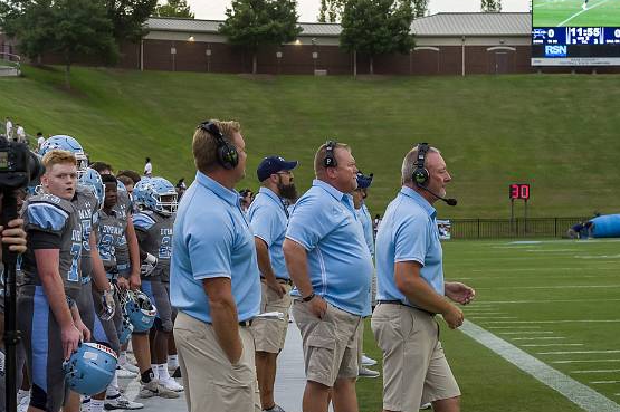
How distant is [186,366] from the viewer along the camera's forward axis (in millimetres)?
5415

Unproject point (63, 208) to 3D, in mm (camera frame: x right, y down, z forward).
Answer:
(-1472, 13, 6636)

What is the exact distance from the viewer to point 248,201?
22.0 m

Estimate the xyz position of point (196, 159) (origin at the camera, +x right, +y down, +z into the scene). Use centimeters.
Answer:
(-55, -23, 537)

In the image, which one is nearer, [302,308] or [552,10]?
[302,308]

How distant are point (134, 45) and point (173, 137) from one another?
57.3ft

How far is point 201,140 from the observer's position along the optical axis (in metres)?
5.40

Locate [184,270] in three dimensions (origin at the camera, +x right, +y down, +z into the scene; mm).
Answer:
(-606, 314, 5387)

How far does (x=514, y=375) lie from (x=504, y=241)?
111 feet

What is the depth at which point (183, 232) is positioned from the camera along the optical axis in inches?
210

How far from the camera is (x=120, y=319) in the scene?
30.6 ft

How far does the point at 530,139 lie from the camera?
60.9 metres

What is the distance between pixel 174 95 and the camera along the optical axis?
6702 centimetres

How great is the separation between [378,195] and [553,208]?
8.37 meters

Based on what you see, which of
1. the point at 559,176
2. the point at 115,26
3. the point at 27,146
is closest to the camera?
the point at 27,146

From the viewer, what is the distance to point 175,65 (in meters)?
75.2

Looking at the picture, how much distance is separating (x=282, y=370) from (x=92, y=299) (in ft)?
13.2

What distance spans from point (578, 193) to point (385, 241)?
49.5 m

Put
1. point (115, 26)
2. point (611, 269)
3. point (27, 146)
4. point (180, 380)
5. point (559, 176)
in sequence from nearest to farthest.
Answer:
point (27, 146)
point (180, 380)
point (611, 269)
point (559, 176)
point (115, 26)

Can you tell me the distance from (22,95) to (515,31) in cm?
3620

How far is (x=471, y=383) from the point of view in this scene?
10.7 meters

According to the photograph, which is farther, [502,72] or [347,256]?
[502,72]

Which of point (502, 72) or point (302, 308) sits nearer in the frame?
point (302, 308)
